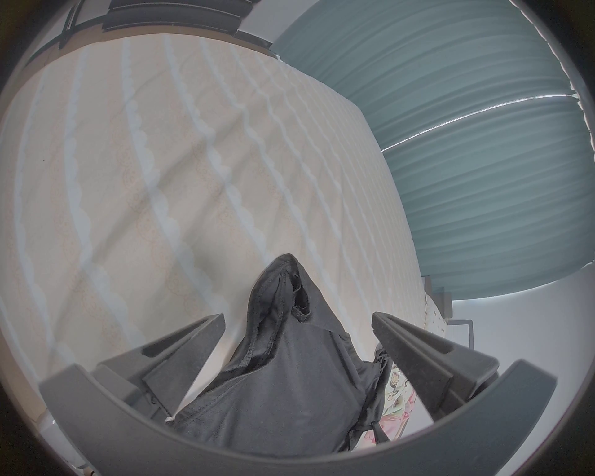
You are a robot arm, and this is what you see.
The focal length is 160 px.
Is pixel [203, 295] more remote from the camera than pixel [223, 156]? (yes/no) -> no
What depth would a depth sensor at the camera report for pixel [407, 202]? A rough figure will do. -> Estimated at 1220 millimeters.
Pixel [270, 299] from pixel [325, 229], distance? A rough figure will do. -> approx 155 millimeters
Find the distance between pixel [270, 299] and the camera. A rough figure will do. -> 167 millimeters from the camera.
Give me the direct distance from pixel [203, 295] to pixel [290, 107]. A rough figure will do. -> I get 381 millimeters.
